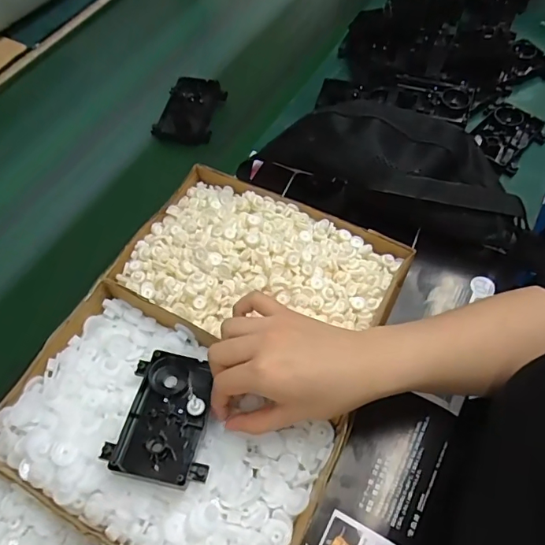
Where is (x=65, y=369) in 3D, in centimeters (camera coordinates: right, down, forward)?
(-17.9, 8.4, 40.6)

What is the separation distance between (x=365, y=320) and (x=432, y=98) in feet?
1.049

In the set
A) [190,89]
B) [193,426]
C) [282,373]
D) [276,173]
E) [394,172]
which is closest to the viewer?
[282,373]

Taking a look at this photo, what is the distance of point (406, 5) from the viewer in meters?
0.661

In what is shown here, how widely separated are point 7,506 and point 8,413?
0.234 ft

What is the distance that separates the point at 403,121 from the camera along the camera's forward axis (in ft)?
1.620

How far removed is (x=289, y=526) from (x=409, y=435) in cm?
13.4

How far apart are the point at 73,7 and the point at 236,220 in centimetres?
52.8

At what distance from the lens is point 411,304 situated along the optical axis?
477 mm

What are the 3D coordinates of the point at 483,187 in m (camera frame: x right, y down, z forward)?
(0.212, -0.085, 0.469)

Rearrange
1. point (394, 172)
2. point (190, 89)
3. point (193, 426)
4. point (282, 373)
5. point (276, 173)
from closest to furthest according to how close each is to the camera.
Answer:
1. point (282, 373)
2. point (193, 426)
3. point (394, 172)
4. point (276, 173)
5. point (190, 89)

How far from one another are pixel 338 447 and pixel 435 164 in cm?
29.1

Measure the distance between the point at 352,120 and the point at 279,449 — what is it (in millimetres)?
332

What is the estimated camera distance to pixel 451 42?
0.633 m

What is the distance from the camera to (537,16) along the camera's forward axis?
2.275 feet

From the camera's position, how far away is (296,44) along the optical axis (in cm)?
80.9

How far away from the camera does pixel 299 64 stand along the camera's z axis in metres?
0.826

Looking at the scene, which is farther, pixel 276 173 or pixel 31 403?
pixel 276 173

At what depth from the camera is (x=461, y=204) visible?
0.465 meters

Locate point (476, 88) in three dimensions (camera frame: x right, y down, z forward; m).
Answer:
(0.260, -0.235, 0.598)

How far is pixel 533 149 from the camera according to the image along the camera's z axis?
0.566 metres

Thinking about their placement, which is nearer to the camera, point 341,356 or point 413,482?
point 341,356

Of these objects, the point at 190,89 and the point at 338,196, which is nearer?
the point at 338,196
